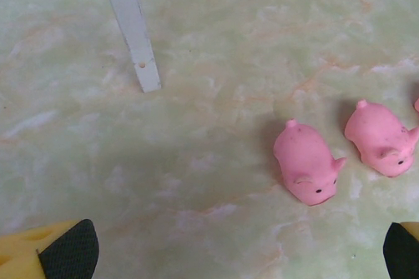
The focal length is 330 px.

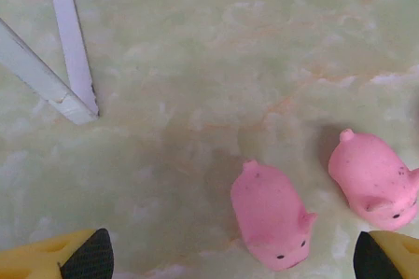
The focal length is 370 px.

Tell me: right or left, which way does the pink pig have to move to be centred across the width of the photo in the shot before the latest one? left
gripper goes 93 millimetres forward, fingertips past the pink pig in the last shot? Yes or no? yes
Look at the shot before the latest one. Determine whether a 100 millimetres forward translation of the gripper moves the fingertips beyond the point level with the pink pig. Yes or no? yes
